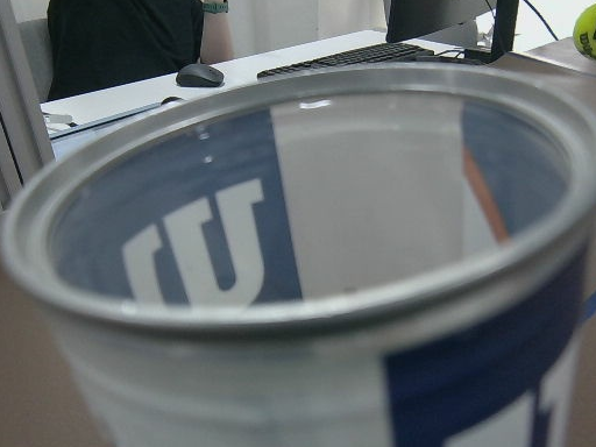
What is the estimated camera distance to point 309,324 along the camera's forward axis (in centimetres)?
7.2

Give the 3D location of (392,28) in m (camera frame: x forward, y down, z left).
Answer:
(0.887, -0.318, -0.155)

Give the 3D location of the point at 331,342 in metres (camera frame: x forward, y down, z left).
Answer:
(0.074, 0.016, -0.005)

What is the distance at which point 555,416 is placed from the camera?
0.109 meters

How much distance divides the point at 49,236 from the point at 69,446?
215 mm

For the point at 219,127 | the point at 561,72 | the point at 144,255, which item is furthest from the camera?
the point at 561,72

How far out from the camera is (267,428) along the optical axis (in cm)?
7.9

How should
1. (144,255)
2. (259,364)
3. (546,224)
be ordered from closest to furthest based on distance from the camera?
(259,364) < (546,224) < (144,255)

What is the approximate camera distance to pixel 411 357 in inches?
3.08

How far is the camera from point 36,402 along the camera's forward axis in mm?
311

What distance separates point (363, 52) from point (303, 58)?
0.491ft

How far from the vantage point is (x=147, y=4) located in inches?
55.54

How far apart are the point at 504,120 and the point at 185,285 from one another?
103mm

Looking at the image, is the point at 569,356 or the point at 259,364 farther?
the point at 569,356

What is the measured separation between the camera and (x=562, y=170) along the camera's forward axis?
14.0cm

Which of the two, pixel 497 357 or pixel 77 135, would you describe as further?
pixel 77 135

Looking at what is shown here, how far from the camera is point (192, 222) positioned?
0.153 m

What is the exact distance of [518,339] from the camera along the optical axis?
0.291ft

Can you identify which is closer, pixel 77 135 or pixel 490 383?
pixel 490 383

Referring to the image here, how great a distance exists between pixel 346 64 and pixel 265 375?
121.7 cm

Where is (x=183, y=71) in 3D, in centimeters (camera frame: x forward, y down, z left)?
(119.6, -33.1, 25.0)

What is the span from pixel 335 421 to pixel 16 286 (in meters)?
0.392
